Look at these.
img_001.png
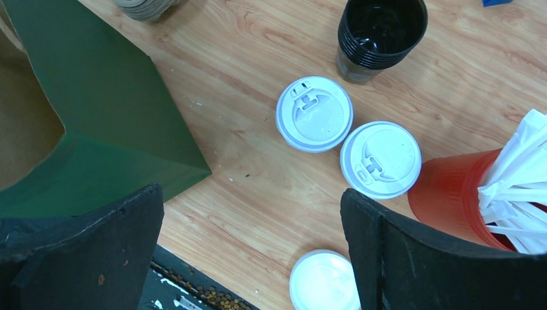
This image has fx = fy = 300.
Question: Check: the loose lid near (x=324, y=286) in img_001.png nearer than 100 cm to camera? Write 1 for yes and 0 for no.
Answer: 1

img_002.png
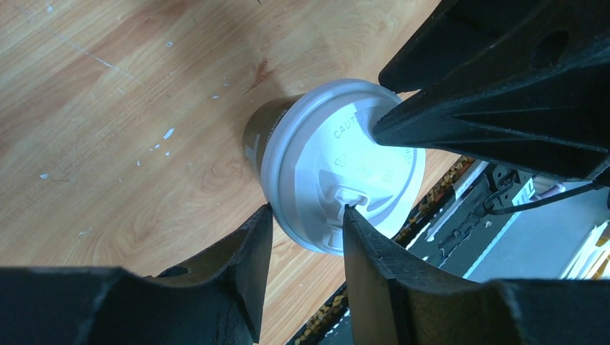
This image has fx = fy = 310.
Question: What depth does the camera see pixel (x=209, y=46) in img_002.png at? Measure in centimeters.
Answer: 19.7

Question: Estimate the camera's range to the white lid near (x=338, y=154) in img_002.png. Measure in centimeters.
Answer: 13.6

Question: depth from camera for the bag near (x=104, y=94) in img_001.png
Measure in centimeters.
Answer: 22.0

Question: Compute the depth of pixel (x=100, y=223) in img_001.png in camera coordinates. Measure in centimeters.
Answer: 9.1

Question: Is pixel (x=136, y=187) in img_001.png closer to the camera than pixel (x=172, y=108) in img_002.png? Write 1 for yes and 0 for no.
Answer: 0

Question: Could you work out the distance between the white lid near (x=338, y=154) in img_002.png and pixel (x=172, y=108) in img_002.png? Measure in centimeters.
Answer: 12.2

